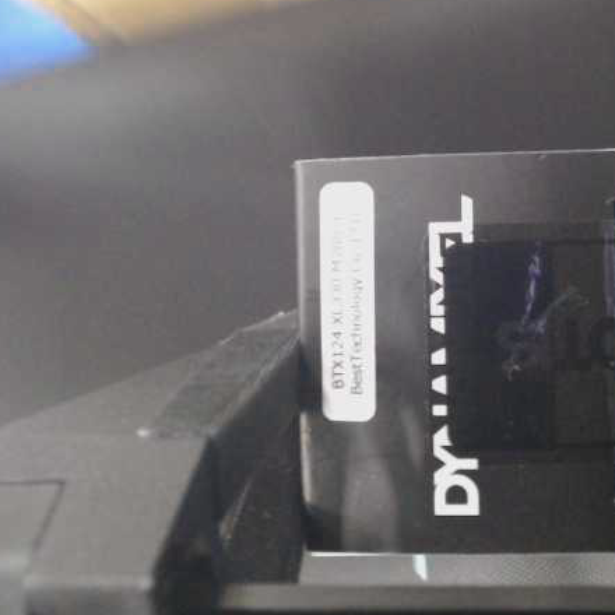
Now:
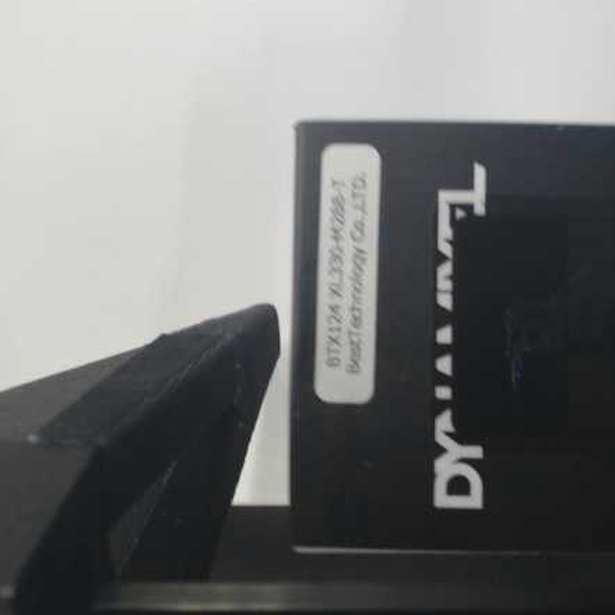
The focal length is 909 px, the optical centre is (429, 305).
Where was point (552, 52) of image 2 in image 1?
out of view
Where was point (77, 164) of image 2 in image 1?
out of view
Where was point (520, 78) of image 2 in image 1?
out of view
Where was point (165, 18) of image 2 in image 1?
out of view
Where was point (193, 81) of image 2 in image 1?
out of view
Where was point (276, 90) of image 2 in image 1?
out of view
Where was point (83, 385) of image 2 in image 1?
on the gripper
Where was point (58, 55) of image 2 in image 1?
out of view
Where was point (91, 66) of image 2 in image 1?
out of view
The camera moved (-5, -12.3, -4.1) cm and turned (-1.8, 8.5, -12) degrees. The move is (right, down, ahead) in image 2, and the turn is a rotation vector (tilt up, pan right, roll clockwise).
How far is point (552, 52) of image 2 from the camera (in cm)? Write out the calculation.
Match in image 1: out of view, so can't triangulate
Depth by eye ≈ 18.2 cm
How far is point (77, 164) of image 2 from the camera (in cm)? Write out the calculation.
Match in image 1: out of view, so can't triangulate
Depth by eye ≈ 18.0 cm
